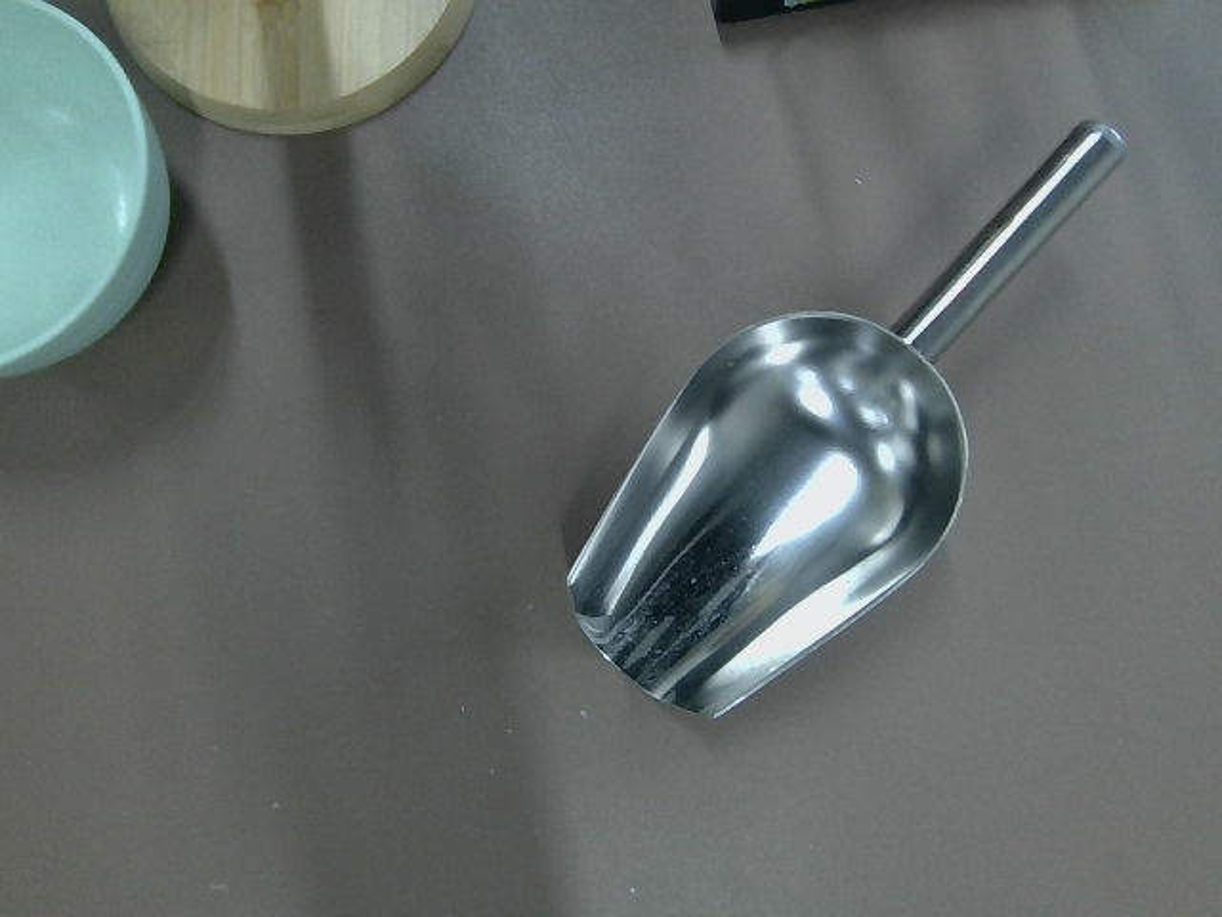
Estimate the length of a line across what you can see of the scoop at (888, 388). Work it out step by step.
Physical size ≈ 23.6 cm
Edge pixels: (615, 662), (1121, 156)
Apparent size = √((1121 - 615)² + (662 - 156)²) = 716 px
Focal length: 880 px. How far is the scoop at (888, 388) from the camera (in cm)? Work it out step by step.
Distance = focal length · physical size / apparent size = 880 · 23.6 / 716 = 29.0 cm
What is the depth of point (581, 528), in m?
0.325
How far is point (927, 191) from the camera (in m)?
0.337
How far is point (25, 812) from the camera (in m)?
0.318
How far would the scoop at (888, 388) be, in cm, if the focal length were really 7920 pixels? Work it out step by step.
Distance = focal length · physical size / apparent size = 7920 · 23.6 / 716 = 261.1 cm
